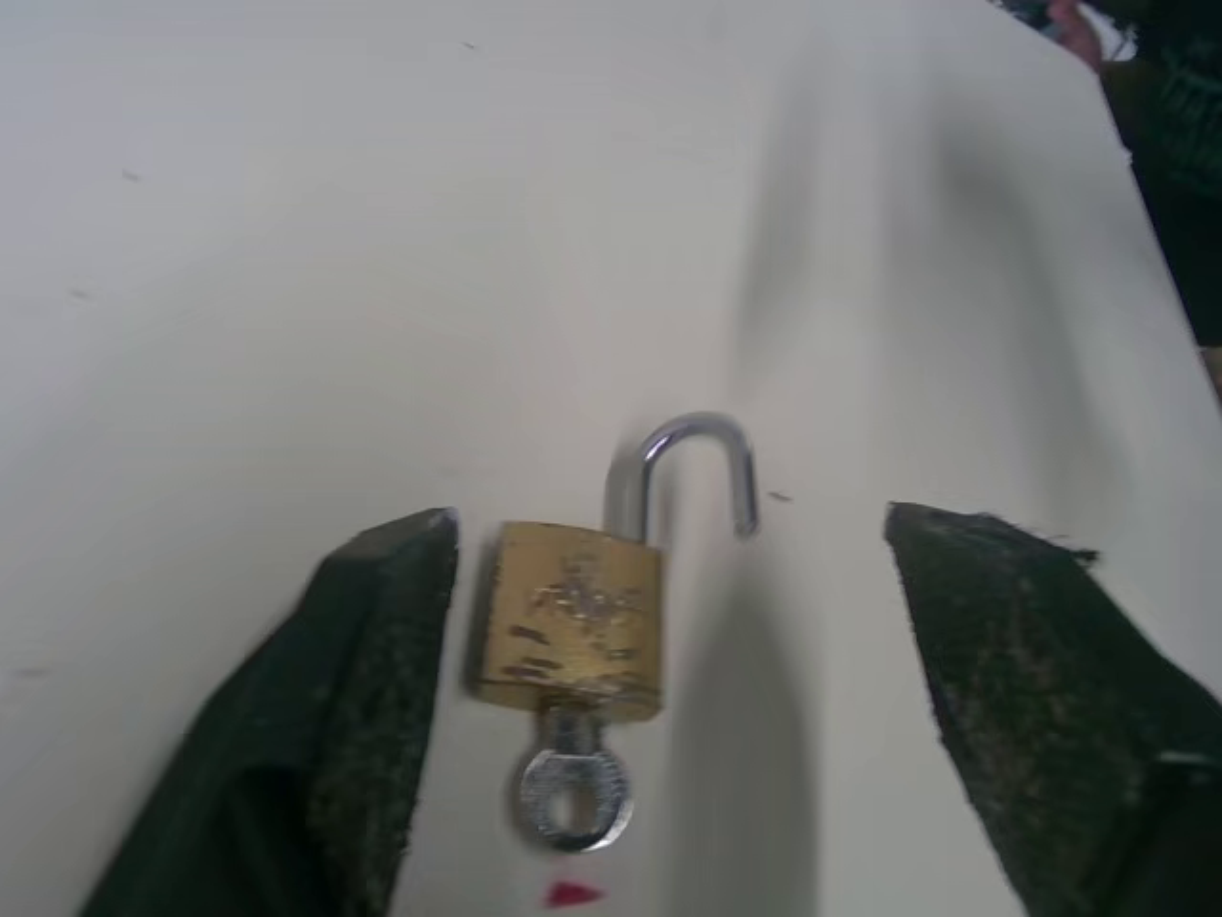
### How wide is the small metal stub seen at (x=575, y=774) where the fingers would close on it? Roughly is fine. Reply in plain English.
The small metal stub seen at (x=575, y=774) is approximately 15mm in width.

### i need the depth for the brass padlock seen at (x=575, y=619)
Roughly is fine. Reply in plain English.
Relative to the camera, the brass padlock seen at (x=575, y=619) sits at a depth of 102mm.

